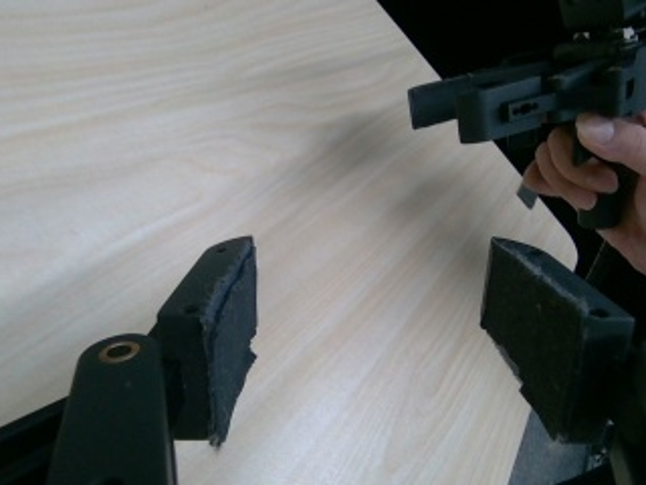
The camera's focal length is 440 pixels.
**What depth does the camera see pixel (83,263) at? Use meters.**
0.176 m

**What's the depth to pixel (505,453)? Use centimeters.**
25.3 cm

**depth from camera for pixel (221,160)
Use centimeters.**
24.1 cm

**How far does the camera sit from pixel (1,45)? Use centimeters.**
20.2 cm

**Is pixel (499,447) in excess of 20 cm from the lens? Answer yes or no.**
yes

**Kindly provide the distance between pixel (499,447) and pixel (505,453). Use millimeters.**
5 mm

